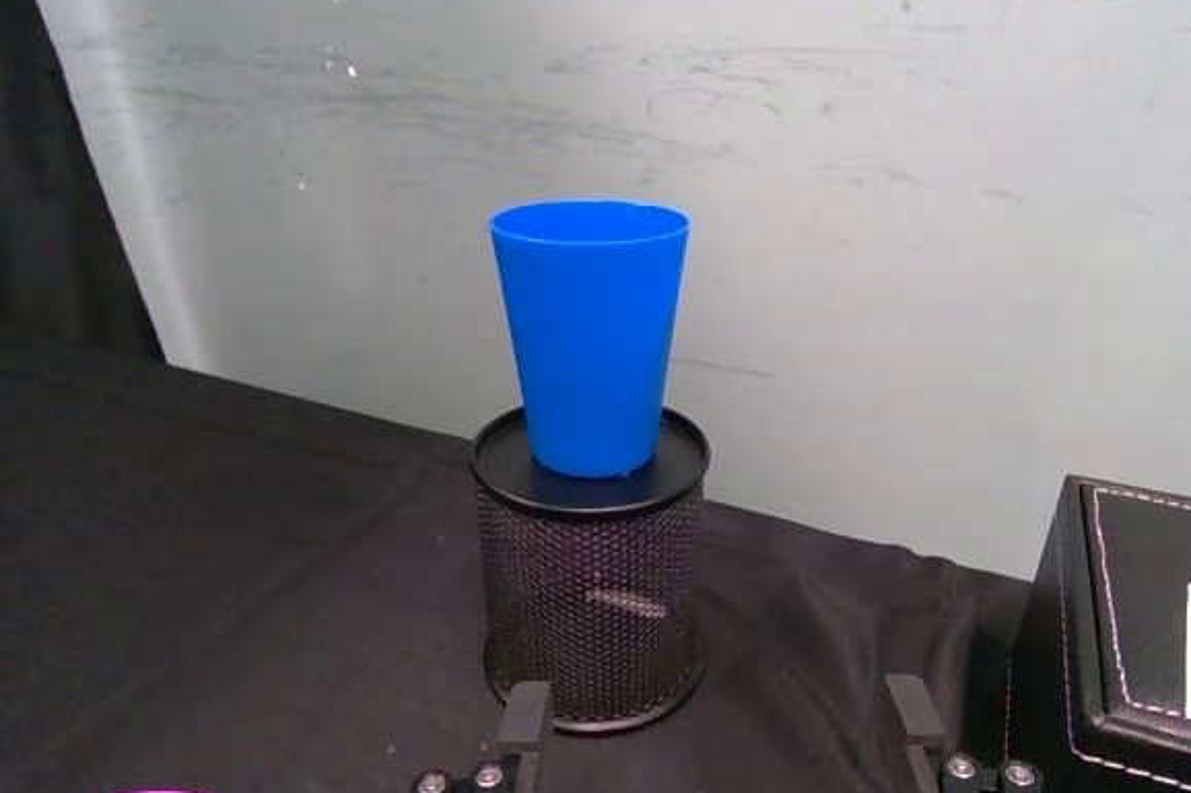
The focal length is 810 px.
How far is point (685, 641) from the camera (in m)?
0.30
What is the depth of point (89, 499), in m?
0.42
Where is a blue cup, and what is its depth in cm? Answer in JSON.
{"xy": [588, 266], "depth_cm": 22.9}
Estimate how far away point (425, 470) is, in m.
0.46
